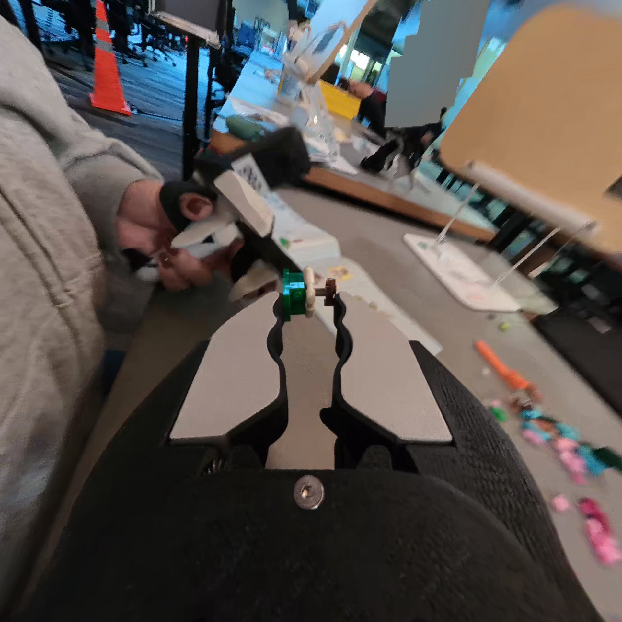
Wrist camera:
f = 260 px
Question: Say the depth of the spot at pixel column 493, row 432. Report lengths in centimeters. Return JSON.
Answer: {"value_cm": 6.4}

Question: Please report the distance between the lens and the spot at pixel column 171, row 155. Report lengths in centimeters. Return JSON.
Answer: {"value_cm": 216.9}

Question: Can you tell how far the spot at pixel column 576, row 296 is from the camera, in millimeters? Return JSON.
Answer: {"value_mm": 1682}

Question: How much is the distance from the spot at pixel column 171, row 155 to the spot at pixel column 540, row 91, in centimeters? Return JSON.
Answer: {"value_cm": 251.8}

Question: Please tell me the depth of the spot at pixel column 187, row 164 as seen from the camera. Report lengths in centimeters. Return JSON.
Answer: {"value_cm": 107.7}

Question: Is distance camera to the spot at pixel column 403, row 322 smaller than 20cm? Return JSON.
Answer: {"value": false}

